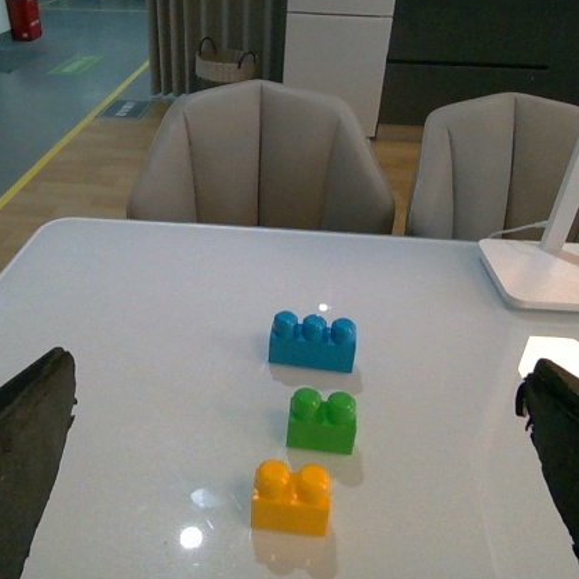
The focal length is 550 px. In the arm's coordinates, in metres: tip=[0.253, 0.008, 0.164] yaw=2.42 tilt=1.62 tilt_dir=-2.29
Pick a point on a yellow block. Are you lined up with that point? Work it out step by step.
Yellow block: at (290, 498)
Spot straight below the gripper: below the image
Offset right in the image ≈ 0.034 m
Offset up in the image ≈ 0.215 m
Image right, in the arm's axes = (cos(yaw), sin(yaw)) = (cos(2.42), sin(2.42)) = (-0.751, 0.661)
Image up, in the arm's axes = (-sin(yaw), cos(yaw)) = (-0.661, -0.751)
Move = offset right × image right + offset up × image up = 0.034 × (-0.751, 0.661) + 0.215 × (-0.661, -0.751) = (-0.168, -0.139) m
Target = tip + move = (0.253, 0.008) + (-0.168, -0.139) = (0.085, -0.131) m
Distance to move = √((-0.168)² + (-0.139)²) = 0.218 m
Lined up (within 0.02 m)? 0.218 ≥ 0.02, so no
